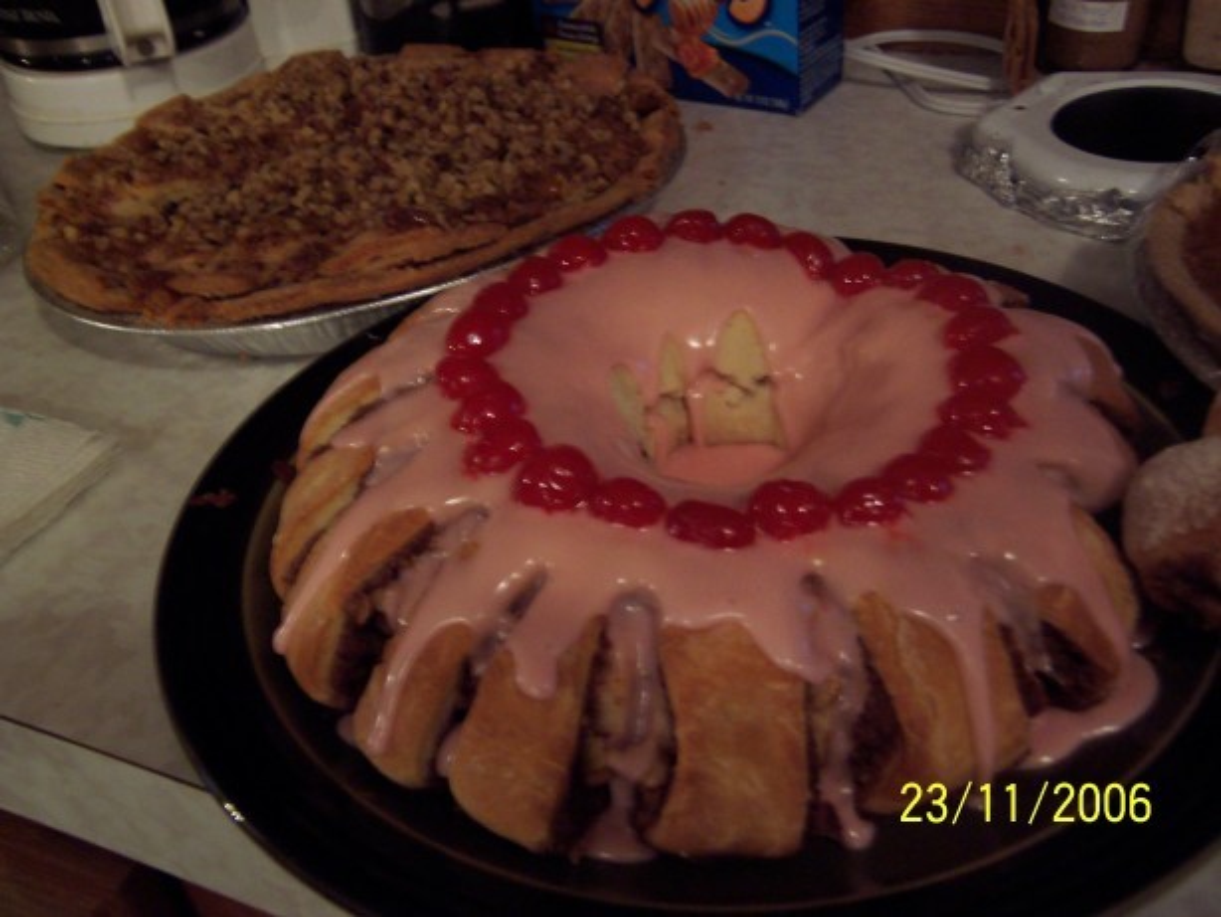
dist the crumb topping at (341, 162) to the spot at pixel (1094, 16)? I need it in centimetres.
Close to 37.3 centimetres.

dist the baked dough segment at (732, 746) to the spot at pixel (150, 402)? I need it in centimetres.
Close to 35.2 centimetres.

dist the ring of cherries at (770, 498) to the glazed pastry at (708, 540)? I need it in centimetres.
Close to 2.2 centimetres.

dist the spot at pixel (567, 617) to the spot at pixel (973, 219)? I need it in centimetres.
Close to 40.5 centimetres.

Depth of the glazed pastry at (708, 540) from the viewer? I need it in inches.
I'd estimate 20.4 inches.

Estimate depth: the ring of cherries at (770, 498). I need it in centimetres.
52.2 centimetres or so.

